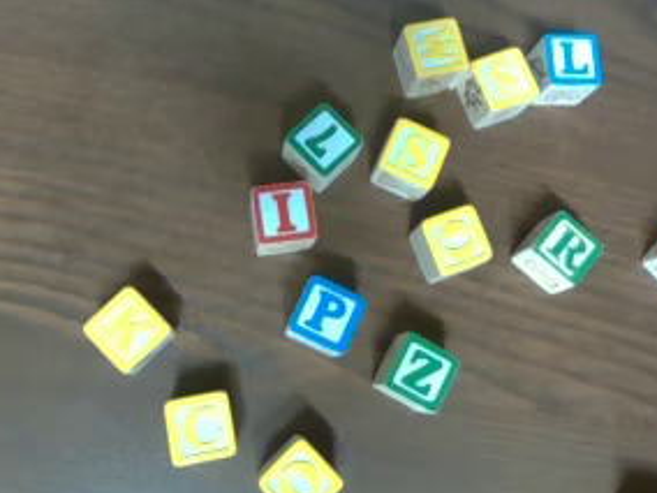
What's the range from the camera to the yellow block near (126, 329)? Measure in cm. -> 35.2 centimeters.
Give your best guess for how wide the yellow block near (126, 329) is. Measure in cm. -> 3.1 centimeters.
